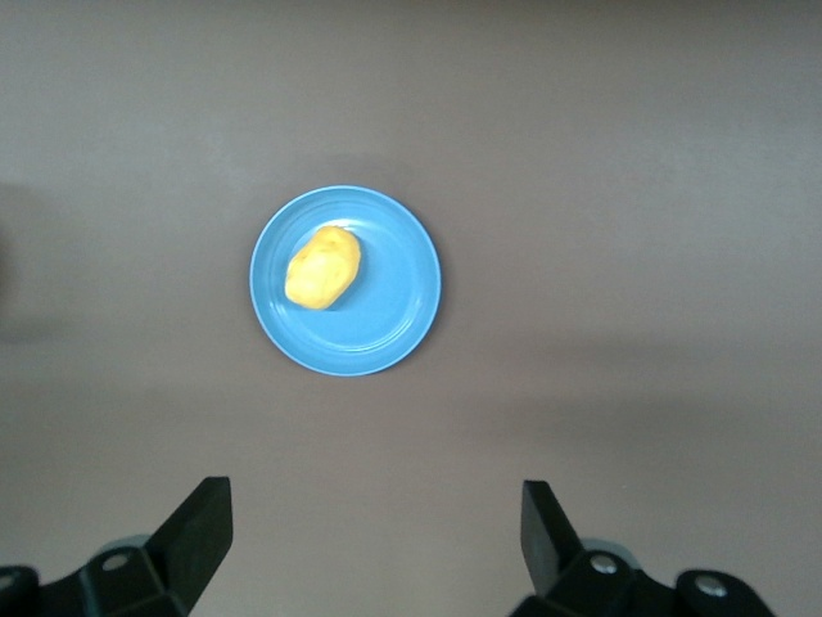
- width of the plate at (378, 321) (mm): 202
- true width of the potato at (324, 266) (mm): 58
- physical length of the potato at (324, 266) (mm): 90
